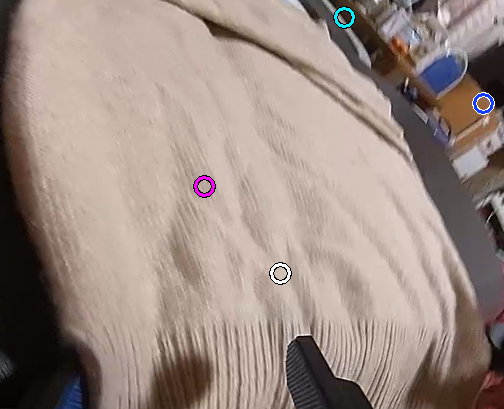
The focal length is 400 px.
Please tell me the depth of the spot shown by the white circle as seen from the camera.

6.5 inches

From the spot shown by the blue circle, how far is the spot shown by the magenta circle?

98.0 inches

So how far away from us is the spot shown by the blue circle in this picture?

82.4 inches

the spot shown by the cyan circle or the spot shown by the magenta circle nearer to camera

the spot shown by the magenta circle

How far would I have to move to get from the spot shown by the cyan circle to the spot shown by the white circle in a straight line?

61.2 inches

